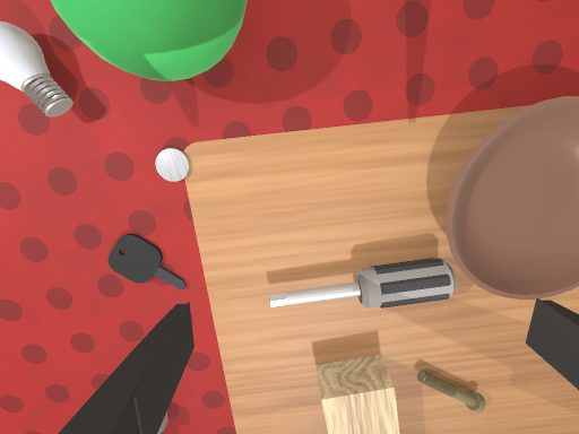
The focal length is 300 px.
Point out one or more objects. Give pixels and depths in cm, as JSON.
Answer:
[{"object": "screwdriver", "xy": [385, 286], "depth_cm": 16.2}, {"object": "bulb", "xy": [29, 70], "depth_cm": 13.3}, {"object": "key", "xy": [140, 261], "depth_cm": 17.6}, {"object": "bowl", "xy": [520, 205], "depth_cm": 17.1}, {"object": "coin", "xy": [172, 164], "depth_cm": 16.2}, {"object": "bolt", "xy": [454, 390], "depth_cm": 20.1}]

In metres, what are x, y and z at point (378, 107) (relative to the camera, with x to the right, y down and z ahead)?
(0.047, -0.058, 0.159)

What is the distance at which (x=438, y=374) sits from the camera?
208 mm

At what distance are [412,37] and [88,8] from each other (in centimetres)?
13.9

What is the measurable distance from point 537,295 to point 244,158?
0.181 metres

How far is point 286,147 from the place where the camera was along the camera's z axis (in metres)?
0.163

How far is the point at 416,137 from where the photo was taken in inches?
6.43

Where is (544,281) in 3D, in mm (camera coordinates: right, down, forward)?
(146, 37, 171)

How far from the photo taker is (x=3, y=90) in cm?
15.2

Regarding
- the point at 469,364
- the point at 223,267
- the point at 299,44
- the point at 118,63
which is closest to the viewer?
the point at 118,63

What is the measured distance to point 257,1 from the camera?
0.473 feet

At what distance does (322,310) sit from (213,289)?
70 mm

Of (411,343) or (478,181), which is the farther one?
(411,343)

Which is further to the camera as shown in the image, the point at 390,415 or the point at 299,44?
the point at 390,415

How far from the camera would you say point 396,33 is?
150mm

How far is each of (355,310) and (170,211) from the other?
0.423 feet

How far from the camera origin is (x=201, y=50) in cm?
10.7

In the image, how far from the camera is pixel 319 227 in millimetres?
176
